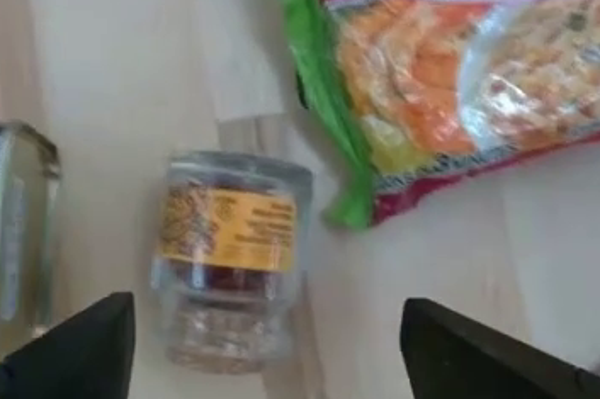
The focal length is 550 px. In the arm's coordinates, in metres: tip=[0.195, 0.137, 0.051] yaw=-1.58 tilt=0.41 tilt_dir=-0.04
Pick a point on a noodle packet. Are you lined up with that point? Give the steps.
Noodle packet: pixel (509, 38)
Spot straight below the gripper: (260, 304)
Gap right in the picture ≈ 0.065 m
Gap up in the picture ≈ 0.070 m
Picture right, in the arm's axes = (cos(yaw), sin(yaw)) = (cos(-1.58), sin(-1.58)) = (-0.009, -1.000)
Picture up, in the arm's axes = (-sin(yaw), cos(yaw)) = (1.000, -0.009)
Move = gap right * picture right + gap up * picture up = 0.065 * (-0.009, -1.000) + 0.070 * (1.000, -0.009) = (0.069, -0.066) m
Goal = tip + move = (0.195, 0.137) + (0.069, -0.066) = (0.264, 0.071) m
Distance to move = sqrt(0.069^2 + (-0.066)^2) = 0.095 m
Lined up (within 0.02 m)? 0.095 >= 0.02, so no
